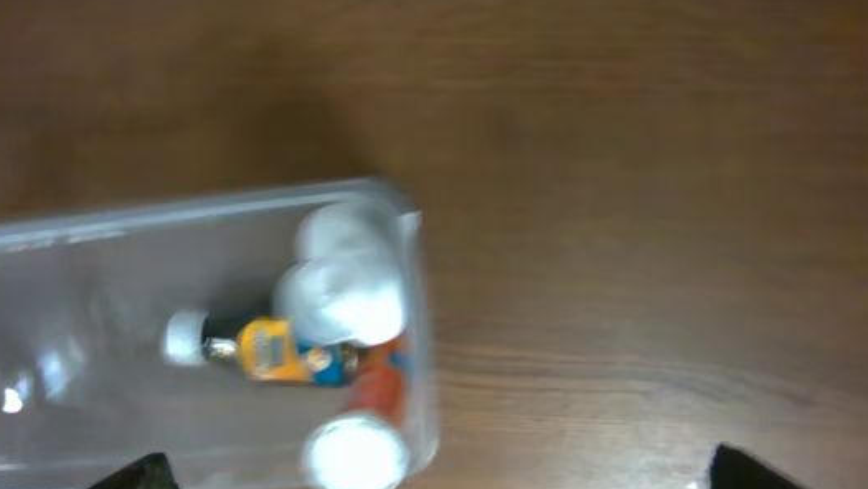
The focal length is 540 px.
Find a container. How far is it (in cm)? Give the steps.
Location: (43, 395)
Endpoints: (143, 209), (168, 457)
Size in pixels = √((168 − 143)² + (457 − 209)²) = 249 px
True size ≈ 16.7 cm
Depth = focal length × true size ÷ size in pixels = 540 × 16.7 ÷ 249 = 36.2 cm
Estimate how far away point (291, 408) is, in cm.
34.7
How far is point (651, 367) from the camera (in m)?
0.323
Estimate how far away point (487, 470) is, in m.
0.346
